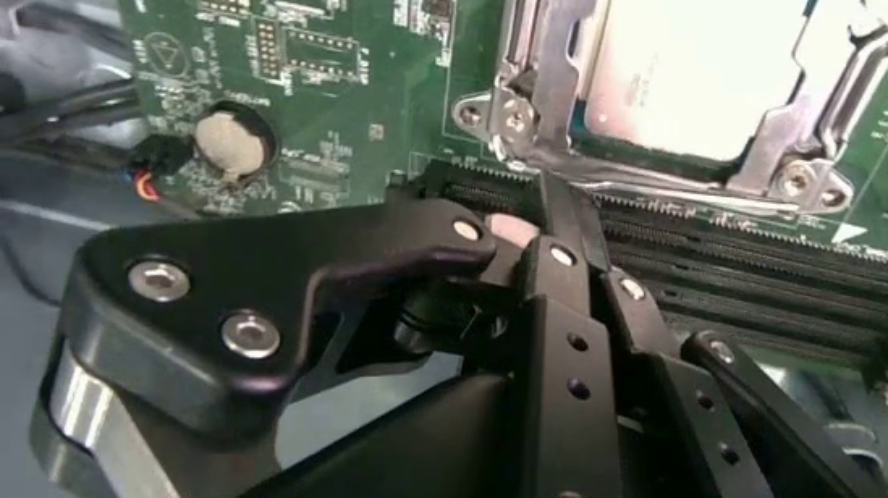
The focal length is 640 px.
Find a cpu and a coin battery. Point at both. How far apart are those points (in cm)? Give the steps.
Cpu: pixel (693, 54), depth ≈ 14.0 cm
Coin battery: pixel (235, 144), depth ≈ 18.0 cm
Gap across the image ≈ 11.9 cm
Depth gap = 18.0 - 14.0 = 4.0 cm
Total distance = sqrt(gap across the image^2 + depth gap^2) = sqrt(11.9^2 + 4.0^2) = 12.6 cm
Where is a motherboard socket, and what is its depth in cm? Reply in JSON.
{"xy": [547, 37], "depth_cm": 14.5}
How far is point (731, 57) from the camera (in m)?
0.14
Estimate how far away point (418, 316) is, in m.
0.11
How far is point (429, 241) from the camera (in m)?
0.10
